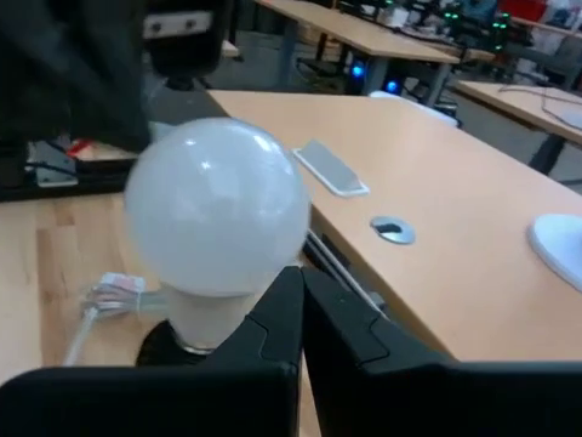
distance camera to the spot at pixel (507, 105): 141 cm
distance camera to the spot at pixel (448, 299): 54 cm
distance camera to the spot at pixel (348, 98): 121 cm
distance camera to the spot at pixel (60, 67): 16 cm
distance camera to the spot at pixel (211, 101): 95 cm
